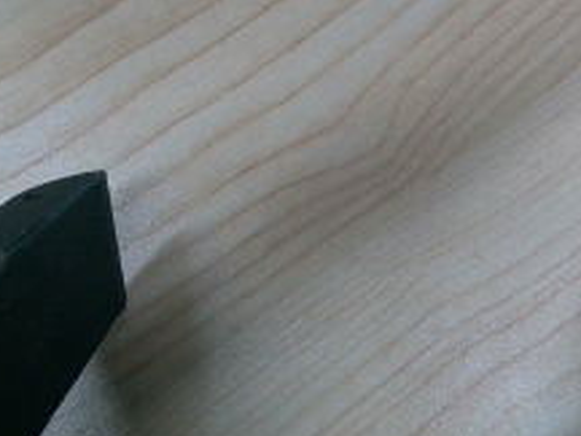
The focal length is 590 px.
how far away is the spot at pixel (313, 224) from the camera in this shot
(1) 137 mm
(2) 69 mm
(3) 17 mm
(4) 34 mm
1

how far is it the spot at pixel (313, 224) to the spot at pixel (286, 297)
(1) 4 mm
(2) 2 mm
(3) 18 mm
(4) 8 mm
3

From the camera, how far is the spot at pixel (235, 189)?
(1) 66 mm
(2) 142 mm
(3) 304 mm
2

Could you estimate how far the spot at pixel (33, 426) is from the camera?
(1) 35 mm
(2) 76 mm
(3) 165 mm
2

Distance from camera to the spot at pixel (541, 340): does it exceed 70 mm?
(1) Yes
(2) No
1

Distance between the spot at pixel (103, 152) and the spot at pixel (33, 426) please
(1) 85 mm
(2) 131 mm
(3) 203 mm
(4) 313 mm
1

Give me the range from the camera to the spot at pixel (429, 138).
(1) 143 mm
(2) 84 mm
1

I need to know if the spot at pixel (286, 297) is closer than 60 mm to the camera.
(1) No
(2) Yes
1

